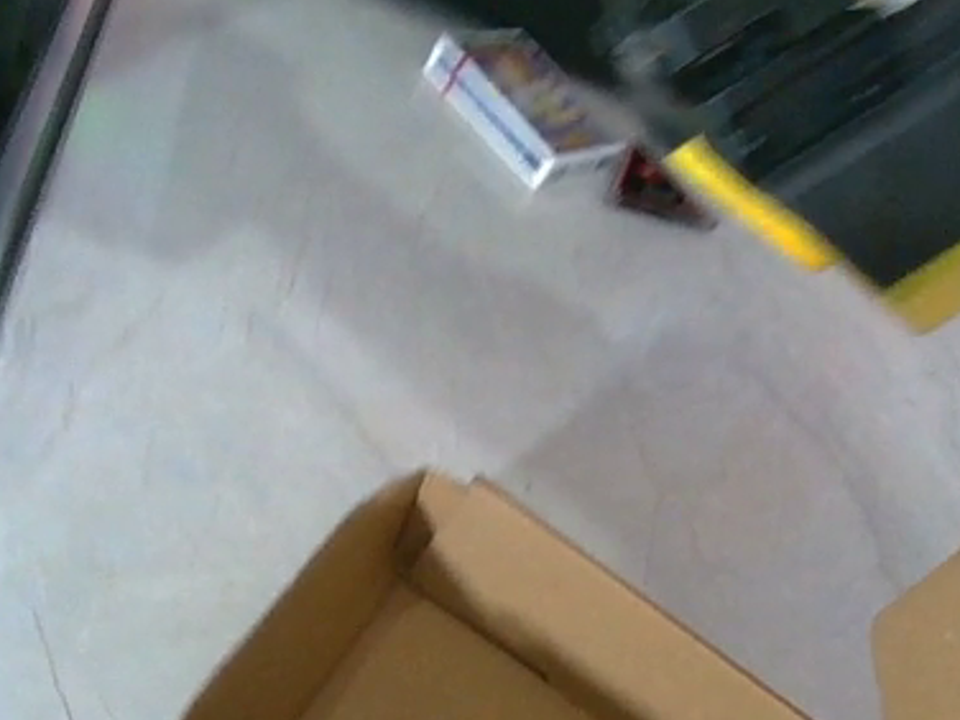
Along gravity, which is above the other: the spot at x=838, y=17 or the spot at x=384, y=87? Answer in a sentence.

The spot at x=838, y=17 is higher.

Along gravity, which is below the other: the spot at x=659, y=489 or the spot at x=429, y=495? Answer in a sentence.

It's the spot at x=659, y=489.

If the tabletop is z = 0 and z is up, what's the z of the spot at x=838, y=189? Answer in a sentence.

It's 174 millimeters up.

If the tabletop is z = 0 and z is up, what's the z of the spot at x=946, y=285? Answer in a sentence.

Its height is 167 millimeters.

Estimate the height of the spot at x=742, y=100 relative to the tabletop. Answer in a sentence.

Its height is 176 millimeters.

